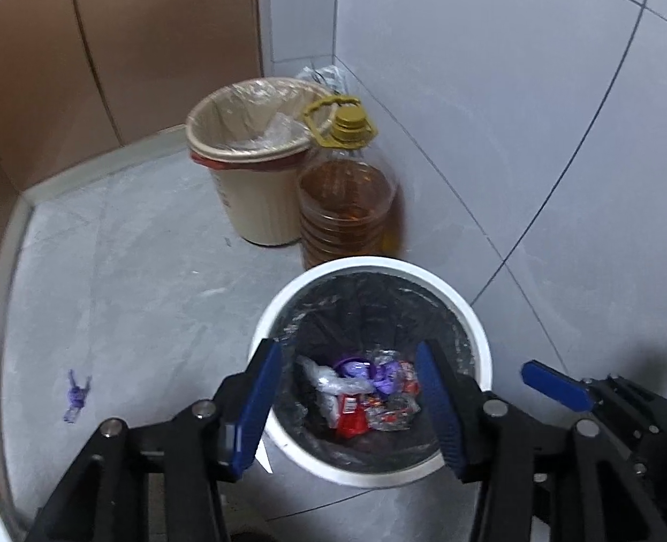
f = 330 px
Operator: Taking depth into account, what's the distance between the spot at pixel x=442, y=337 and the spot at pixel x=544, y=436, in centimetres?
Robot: The distance is about 32.4 cm.
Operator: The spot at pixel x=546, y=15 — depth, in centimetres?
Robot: 15.9 cm or so.
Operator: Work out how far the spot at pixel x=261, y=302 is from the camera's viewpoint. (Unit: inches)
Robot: 25.0 in.
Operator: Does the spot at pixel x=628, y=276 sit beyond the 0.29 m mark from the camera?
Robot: No
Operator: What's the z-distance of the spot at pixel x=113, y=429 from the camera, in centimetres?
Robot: Depth: 6.6 cm.
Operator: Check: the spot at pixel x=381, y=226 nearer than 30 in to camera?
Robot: Yes
